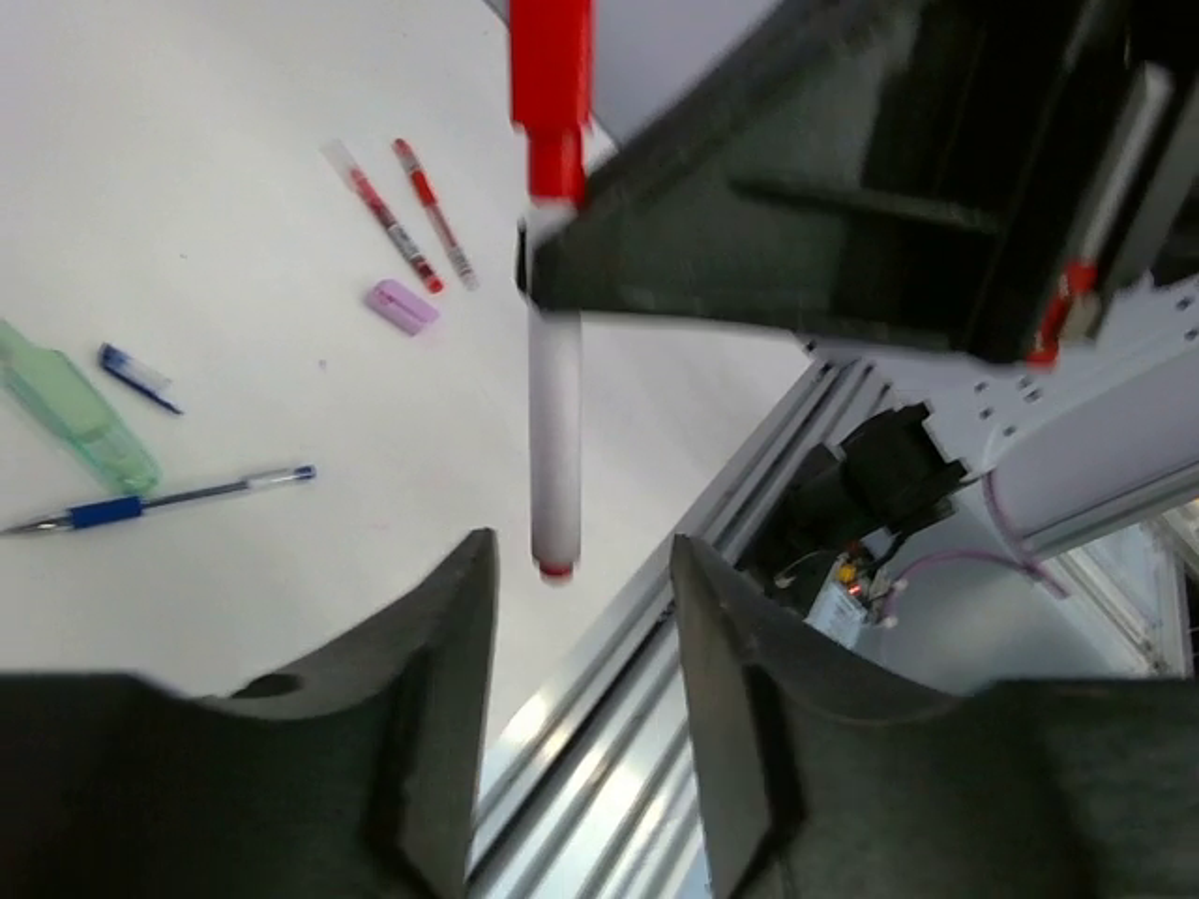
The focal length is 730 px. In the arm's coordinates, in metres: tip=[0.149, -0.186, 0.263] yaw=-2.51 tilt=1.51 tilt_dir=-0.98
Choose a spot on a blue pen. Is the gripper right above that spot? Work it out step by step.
Blue pen: at (178, 497)
Where the gripper would land: (294, 786)
Offset right in the image ≈ -0.087 m
Offset up in the image ≈ 0.120 m
Image right, in the arm's axes = (cos(yaw), sin(yaw)) = (cos(-2.51), sin(-2.51)) = (-0.807, -0.590)
Image up, in the arm's axes = (-sin(yaw), cos(yaw)) = (0.590, -0.807)
Move = offset right × image right + offset up × image up = -0.087 × (-0.807, -0.590) + 0.120 × (0.590, -0.807) = (0.141, -0.046) m
Goal = tip + move = (0.149, -0.186) + (0.141, -0.046) = (0.290, -0.232) m
Distance to move = √(0.141² + (-0.046)²) = 0.148 m
Lined up (within 0.02 m)? 0.148 ≥ 0.02, so no
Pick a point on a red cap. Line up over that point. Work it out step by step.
Red cap: at (551, 75)
Where the gripper would land: (294, 786)
Offset right in the image ≈ -0.047 m (as if seen from straight overhead; perspective puts the point's pixel right of the landing spot)
Offset up in the image ≈ 0.028 m
Image right, in the arm's axes = (cos(yaw), sin(yaw)) = (cos(-2.51), sin(-2.51)) = (-0.807, -0.590)
Image up, in the arm's axes = (-sin(yaw), cos(yaw)) = (0.590, -0.807)
Move = offset right × image right + offset up × image up = -0.047 × (-0.807, -0.590) + 0.028 × (0.590, -0.807) = (0.054, 0.005) m
Goal = tip + move = (0.149, -0.186) + (0.054, 0.005) = (0.203, -0.181) m
Distance to move = √(0.054² + 0.005²) = 0.054 m
Lined up to begin with (within 0.02 m)? 0.054 ≥ 0.02, so no
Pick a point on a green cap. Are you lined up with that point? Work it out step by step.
Green cap: at (75, 416)
Where the gripper would land: (294, 786)
Offset right in the image ≈ -0.140 m
Offset up in the image ≈ 0.143 m
Image right, in the arm's axes = (cos(yaw), sin(yaw)) = (cos(-2.51), sin(-2.51)) = (-0.807, -0.590)
Image up, in the arm's axes = (-sin(yaw), cos(yaw)) = (0.590, -0.807)
Move = offset right × image right + offset up × image up = -0.140 × (-0.807, -0.590) + 0.143 × (0.590, -0.807) = (0.197, -0.033) m
Goal = tip + move = (0.149, -0.186) + (0.197, -0.033) = (0.346, -0.219) m
Distance to move = √(0.197² + (-0.033)²) = 0.200 m
Lined up (within 0.02 m)? 0.200 ≥ 0.02, so no
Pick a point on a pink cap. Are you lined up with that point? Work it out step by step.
Pink cap: at (401, 306)
Where the gripper would land: (294, 786)
Offset right in the image ≈ -0.008 m (as if seen from straight overhead; perspective puts the point's pixel right of the landing spot)
Offset up in the image ≈ 0.292 m
Image right, in the arm's axes = (cos(yaw), sin(yaw)) = (cos(-2.51), sin(-2.51)) = (-0.807, -0.590)
Image up, in the arm's axes = (-sin(yaw), cos(yaw)) = (0.590, -0.807)
Move = offset right × image right + offset up × image up = -0.008 × (-0.807, -0.590) + 0.292 × (0.590, -0.807) = (0.179, -0.231) m
Goal = tip + move = (0.149, -0.186) + (0.179, -0.231) = (0.328, -0.417) m
Distance to move = √(0.179² + (-0.231)²) = 0.292 m
Lined up (within 0.02 m)? 0.292 ≥ 0.02, so no
